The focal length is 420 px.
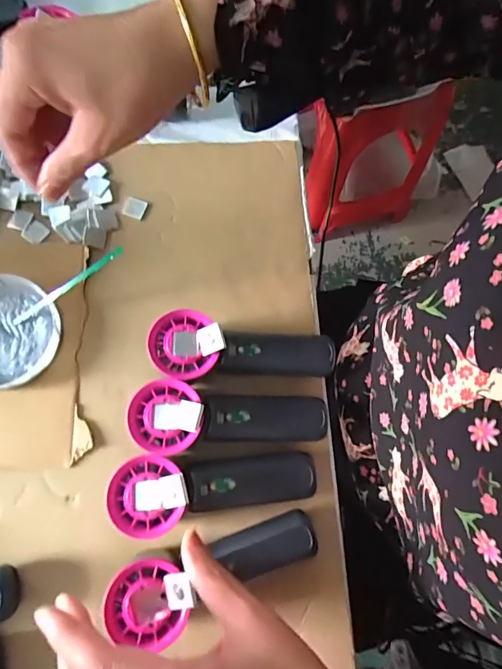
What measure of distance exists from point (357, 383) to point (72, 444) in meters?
0.252

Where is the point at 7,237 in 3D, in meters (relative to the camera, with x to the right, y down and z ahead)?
(-0.235, -0.094, 0.407)

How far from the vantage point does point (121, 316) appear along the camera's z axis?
393mm

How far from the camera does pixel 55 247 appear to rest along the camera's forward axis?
402mm

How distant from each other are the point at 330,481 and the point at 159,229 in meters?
0.290

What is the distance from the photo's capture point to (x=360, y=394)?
1.223 ft

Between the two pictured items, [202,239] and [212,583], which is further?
[202,239]

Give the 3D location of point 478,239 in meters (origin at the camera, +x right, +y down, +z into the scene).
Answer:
(0.105, -0.044, 0.195)

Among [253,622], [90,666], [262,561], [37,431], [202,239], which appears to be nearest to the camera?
[90,666]

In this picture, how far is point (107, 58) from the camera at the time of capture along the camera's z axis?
22.4 centimetres

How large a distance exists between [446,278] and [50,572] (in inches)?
14.10

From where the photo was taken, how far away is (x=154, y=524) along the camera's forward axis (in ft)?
0.999

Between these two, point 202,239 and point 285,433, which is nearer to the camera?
point 285,433

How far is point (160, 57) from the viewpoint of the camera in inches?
8.86

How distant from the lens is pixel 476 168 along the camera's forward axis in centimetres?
129.6

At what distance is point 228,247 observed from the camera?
42.1 centimetres

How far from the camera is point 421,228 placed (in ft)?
4.134

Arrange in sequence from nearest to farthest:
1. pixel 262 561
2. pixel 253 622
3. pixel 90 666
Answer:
pixel 90 666 → pixel 253 622 → pixel 262 561

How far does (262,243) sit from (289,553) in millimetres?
279

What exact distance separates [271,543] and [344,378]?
0.507 ft

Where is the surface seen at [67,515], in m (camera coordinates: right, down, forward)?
(-0.150, 0.148, 0.346)

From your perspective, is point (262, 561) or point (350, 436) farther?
point (350, 436)

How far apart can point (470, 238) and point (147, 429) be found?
0.247 metres
